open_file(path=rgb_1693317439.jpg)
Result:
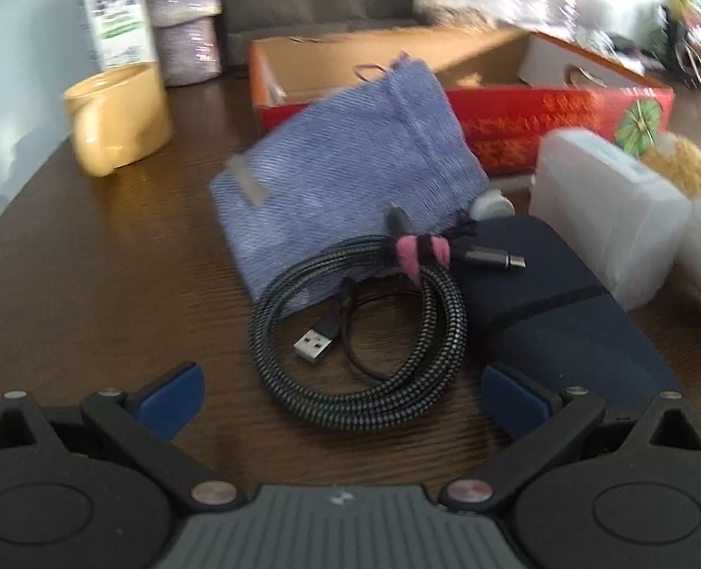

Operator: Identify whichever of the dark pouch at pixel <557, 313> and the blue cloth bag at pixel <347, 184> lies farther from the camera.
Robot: the blue cloth bag
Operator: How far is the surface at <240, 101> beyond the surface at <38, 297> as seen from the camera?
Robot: 22.6 centimetres
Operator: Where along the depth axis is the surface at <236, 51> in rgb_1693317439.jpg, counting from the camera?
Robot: 51.2 centimetres
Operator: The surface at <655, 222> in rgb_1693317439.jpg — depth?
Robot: 15.5 centimetres
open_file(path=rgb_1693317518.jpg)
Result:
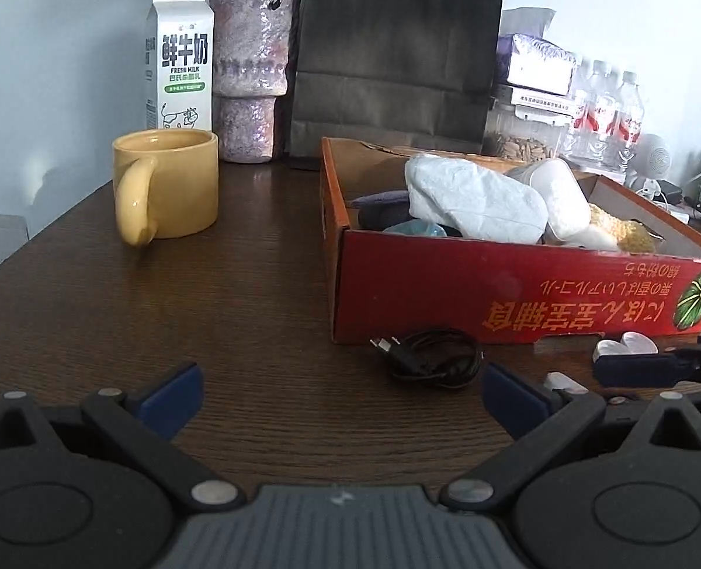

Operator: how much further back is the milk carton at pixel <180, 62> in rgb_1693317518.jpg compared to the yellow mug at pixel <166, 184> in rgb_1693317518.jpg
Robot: 12.0 centimetres
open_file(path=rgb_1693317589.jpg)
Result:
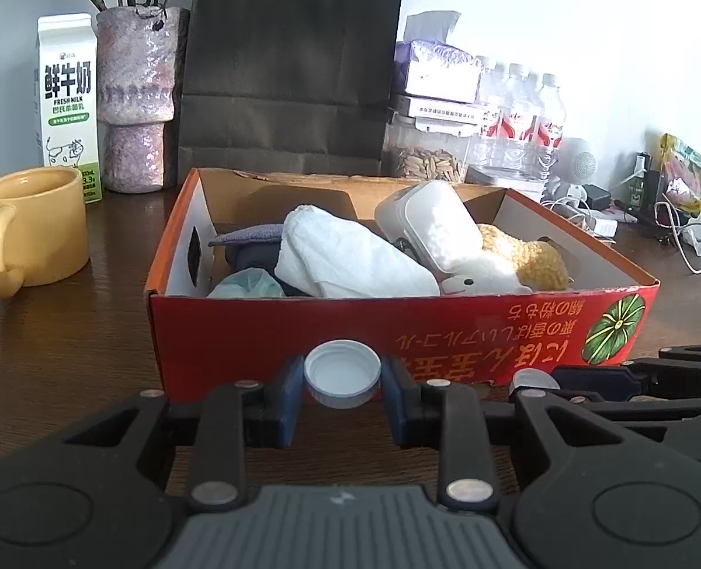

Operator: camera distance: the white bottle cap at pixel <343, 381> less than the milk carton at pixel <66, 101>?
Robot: yes
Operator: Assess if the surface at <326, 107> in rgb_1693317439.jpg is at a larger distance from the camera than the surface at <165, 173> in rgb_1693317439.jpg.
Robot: no
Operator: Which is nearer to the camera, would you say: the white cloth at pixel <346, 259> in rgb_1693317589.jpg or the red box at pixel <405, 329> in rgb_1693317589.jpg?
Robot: the red box
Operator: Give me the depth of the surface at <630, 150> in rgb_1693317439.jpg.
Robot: 28.9 centimetres
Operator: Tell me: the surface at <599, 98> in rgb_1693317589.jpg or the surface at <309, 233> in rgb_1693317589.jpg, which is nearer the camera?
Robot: the surface at <309, 233> in rgb_1693317589.jpg
